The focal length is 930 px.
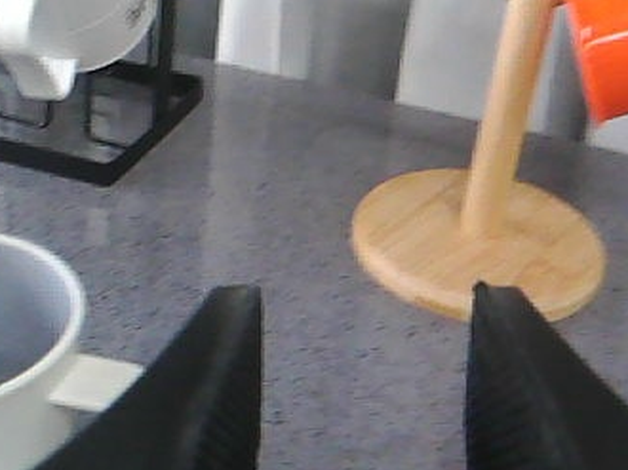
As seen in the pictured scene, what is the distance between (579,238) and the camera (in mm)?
490

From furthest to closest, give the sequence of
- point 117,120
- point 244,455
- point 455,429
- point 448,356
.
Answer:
1. point 117,120
2. point 448,356
3. point 455,429
4. point 244,455

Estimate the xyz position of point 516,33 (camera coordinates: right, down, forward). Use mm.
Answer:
(94, -93, 425)

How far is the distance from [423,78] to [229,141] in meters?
0.155

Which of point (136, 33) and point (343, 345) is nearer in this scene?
point (343, 345)

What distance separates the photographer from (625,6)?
39.9cm

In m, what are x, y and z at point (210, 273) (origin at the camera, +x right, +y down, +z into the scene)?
(-0.049, 0.018, 0.456)

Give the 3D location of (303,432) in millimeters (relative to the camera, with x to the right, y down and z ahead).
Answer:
(-4, 75, 373)

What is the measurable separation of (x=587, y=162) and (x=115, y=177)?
0.963 feet

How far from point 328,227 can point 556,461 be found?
1.388ft

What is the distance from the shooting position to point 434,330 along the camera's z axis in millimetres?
434

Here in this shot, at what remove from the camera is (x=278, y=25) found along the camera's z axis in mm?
640

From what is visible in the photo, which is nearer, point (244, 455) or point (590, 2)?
point (244, 455)

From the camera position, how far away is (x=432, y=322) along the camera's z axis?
17.24 inches

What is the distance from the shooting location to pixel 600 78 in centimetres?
40.6

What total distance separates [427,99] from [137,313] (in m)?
0.299

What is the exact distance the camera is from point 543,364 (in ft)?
0.306

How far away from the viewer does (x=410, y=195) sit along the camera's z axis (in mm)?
513

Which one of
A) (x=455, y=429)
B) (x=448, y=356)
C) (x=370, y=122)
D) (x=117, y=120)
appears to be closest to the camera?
(x=455, y=429)

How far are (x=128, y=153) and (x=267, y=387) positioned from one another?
19.0 centimetres

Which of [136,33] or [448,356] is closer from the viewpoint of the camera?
[448,356]

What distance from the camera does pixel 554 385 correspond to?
0.294 ft

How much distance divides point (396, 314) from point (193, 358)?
1.150 ft
